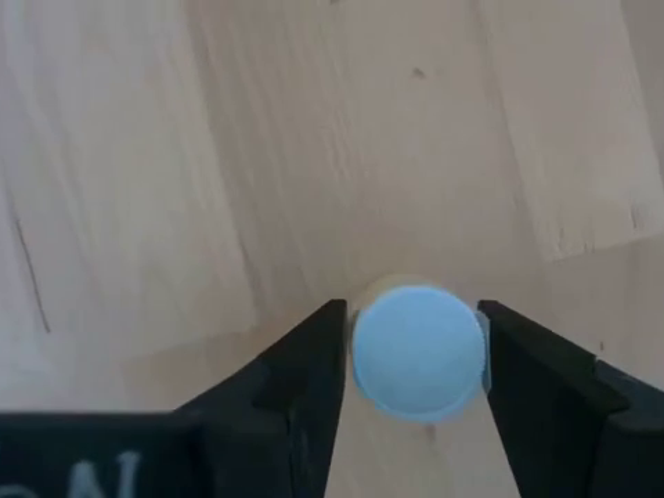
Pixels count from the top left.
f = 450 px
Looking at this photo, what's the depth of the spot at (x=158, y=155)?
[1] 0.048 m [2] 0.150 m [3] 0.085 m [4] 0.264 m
[2]
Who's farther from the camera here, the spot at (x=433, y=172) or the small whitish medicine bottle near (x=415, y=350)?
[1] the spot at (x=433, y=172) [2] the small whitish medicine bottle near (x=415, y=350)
[1]
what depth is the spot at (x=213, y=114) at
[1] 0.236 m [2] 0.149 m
[2]
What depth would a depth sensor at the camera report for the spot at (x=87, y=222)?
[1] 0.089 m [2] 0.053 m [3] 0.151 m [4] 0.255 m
[3]
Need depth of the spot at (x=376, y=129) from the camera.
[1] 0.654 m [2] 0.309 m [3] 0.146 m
[3]
